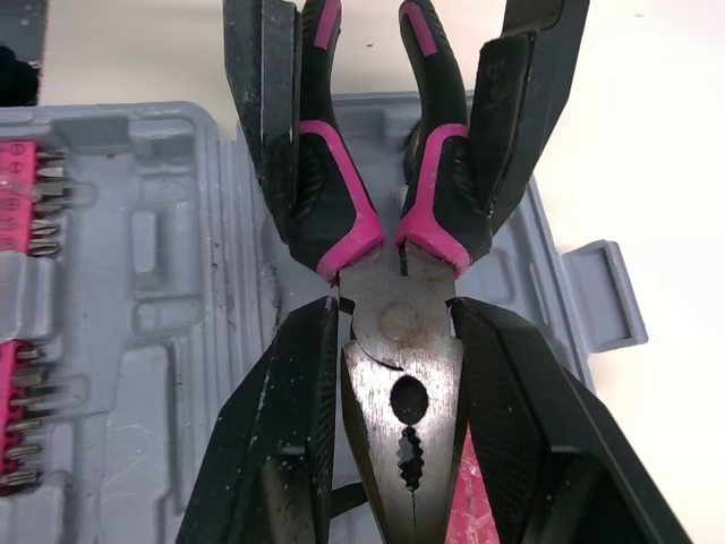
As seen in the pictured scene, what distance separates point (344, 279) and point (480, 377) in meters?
0.034

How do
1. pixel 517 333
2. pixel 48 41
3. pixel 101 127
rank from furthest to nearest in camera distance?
1. pixel 48 41
2. pixel 101 127
3. pixel 517 333

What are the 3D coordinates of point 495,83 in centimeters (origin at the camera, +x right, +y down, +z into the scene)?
(3.0, -4.3, 9.8)

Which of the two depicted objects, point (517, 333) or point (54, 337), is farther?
point (54, 337)

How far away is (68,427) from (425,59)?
0.160 metres

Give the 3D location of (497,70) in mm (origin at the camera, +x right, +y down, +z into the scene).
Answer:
(30, -45, 97)

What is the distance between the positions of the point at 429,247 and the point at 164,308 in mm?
107

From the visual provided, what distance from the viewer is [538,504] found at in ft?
0.200

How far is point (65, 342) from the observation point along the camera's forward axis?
0.495ft

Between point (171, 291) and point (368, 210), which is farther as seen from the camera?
point (171, 291)

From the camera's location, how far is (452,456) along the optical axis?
80 millimetres

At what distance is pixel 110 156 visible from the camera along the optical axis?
0.176 m

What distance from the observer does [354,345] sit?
0.086 meters

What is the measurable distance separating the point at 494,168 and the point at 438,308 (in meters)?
0.035

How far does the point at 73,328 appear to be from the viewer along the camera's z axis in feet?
0.501

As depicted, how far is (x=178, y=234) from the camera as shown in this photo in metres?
0.167

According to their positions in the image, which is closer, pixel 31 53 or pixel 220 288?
pixel 220 288

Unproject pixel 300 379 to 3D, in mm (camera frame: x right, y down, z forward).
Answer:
(-9, 16, 67)

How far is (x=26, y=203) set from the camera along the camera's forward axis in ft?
0.512

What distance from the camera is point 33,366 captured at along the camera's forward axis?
0.146m

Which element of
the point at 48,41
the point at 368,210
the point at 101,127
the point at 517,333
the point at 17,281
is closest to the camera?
the point at 517,333

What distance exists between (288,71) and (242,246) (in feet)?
0.287

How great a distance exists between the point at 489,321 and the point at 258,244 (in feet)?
0.346
